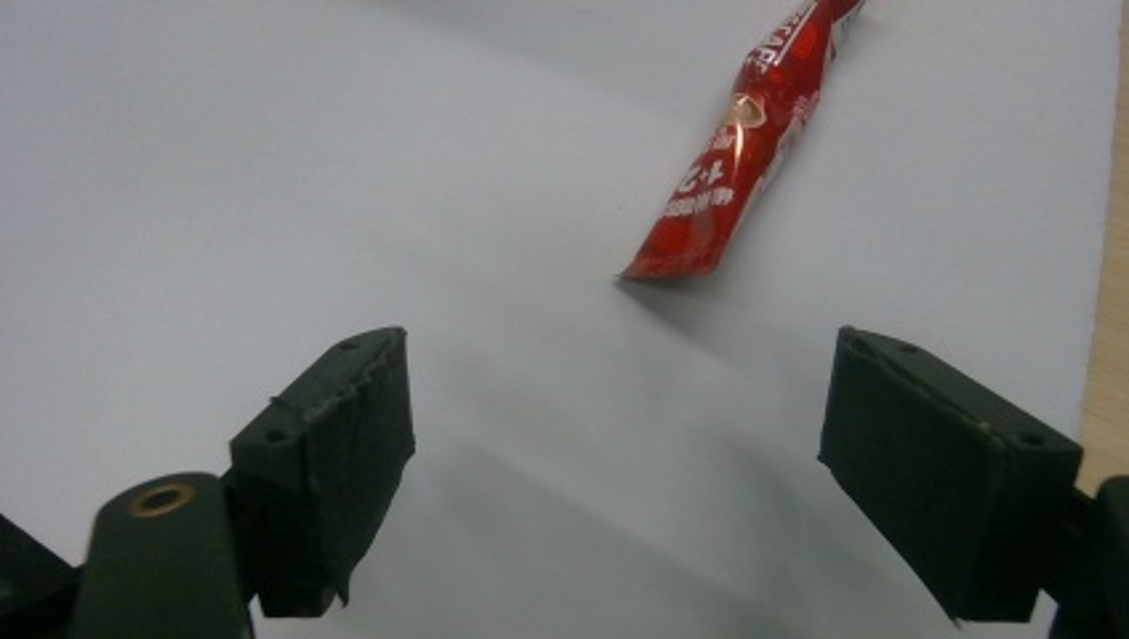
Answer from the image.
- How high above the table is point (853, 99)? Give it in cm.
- Its height is 0.0 centimetres.
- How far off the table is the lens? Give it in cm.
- It's 11.7 centimetres up.
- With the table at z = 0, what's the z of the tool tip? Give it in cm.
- The tips are 1.7 centimetres up.
